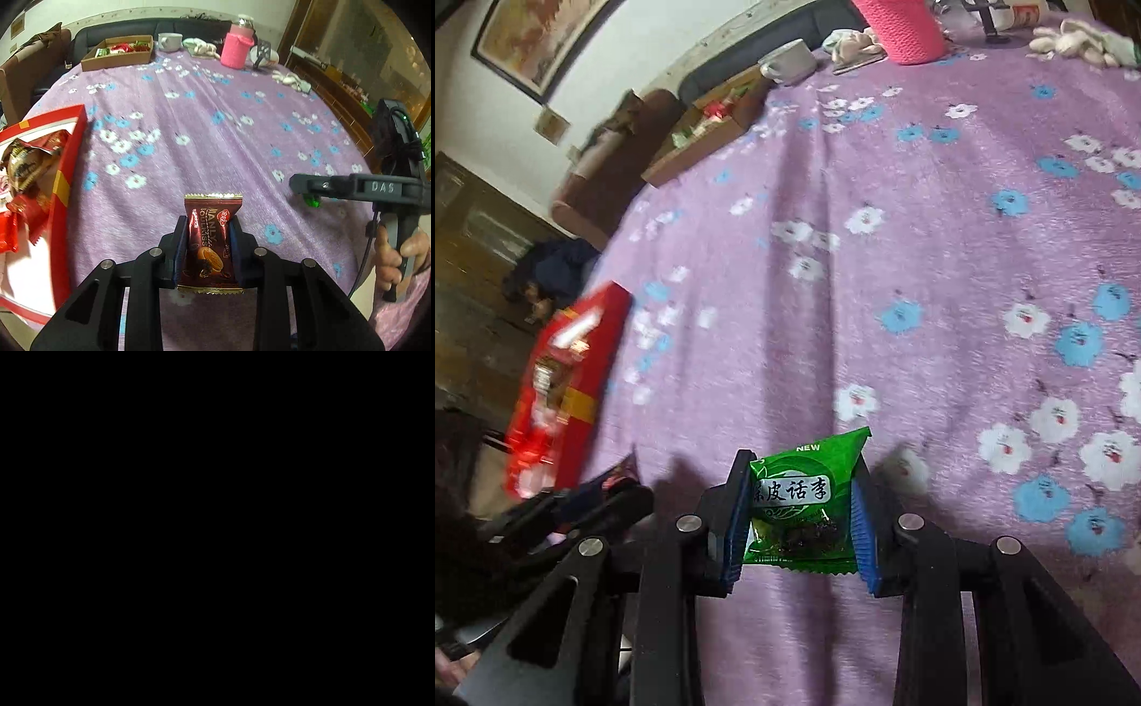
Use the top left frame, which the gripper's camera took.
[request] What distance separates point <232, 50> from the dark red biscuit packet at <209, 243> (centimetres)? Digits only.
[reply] 50
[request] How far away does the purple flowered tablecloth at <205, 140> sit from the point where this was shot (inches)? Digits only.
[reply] 8
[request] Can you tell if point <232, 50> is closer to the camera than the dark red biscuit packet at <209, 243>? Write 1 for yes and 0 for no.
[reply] 0
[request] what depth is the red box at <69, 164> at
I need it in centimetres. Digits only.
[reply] 13
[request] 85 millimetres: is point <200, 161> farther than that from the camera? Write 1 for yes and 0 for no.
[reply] 1
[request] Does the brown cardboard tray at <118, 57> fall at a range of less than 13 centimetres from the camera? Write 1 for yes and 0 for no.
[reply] 0
